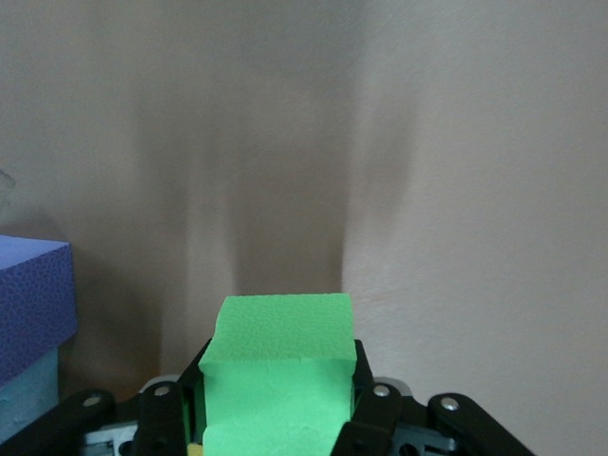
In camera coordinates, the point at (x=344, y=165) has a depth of 19.7 cm.
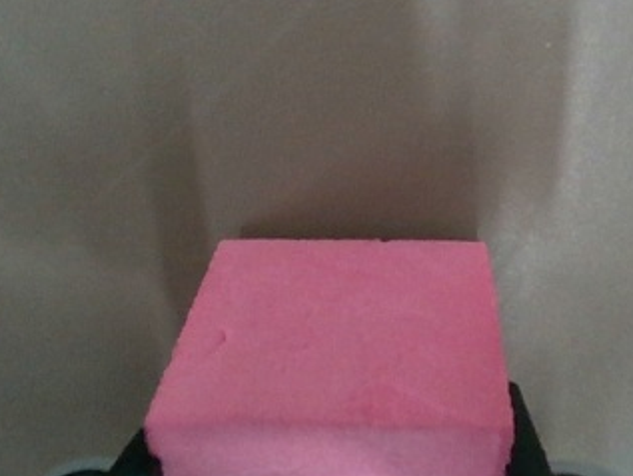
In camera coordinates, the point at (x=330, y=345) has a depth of 13.7 cm.
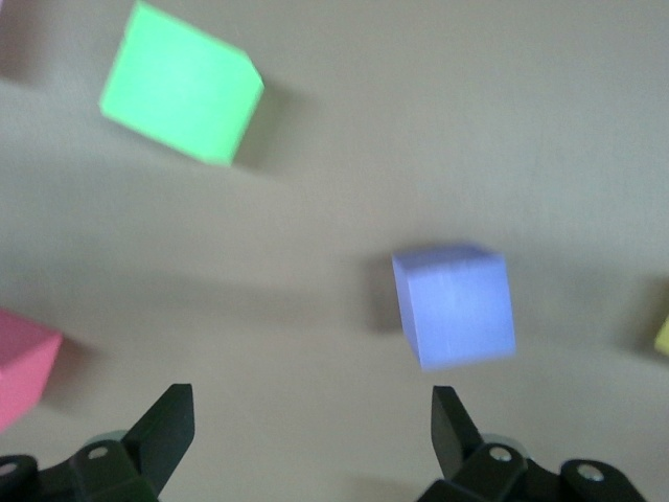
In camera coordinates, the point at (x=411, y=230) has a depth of 29.1 cm.
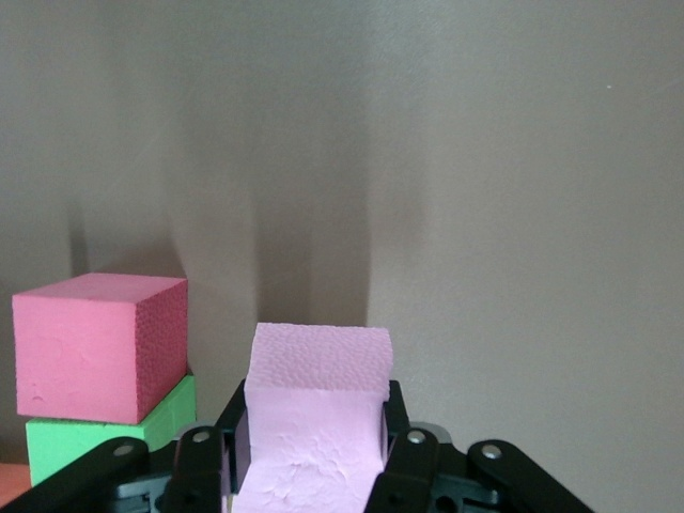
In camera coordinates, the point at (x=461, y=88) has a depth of 22.3 cm.
